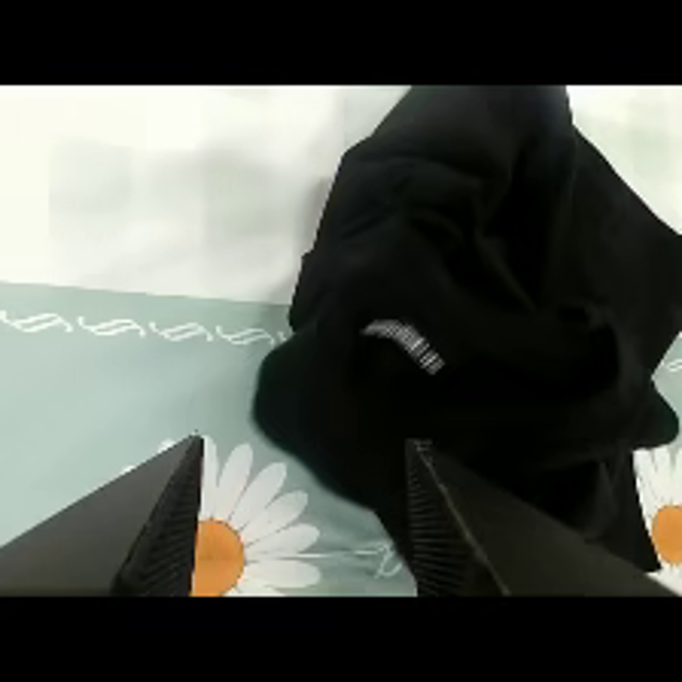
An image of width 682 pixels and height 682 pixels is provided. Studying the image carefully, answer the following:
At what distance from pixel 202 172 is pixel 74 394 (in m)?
0.139

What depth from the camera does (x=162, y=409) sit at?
0.368 meters

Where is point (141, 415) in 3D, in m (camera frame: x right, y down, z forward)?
(-0.087, 0.031, 0.363)

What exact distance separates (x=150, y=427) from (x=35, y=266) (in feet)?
0.318

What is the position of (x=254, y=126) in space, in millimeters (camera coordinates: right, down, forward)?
(-36, -129, 417)

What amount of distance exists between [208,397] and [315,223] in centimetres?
12.0

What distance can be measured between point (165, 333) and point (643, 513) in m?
0.334

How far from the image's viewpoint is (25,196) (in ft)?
1.186

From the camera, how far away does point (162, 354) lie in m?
0.373

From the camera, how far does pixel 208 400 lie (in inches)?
14.87

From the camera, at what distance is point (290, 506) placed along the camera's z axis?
0.385 meters

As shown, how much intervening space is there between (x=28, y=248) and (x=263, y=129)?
0.484ft

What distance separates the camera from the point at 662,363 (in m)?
0.510

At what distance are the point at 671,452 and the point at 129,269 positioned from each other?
37.7 centimetres

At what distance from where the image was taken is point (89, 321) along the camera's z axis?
0.362m

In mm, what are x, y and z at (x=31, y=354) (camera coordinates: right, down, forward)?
(-136, 1, 349)

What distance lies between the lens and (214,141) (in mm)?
406

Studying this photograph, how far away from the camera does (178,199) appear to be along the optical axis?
39.2cm
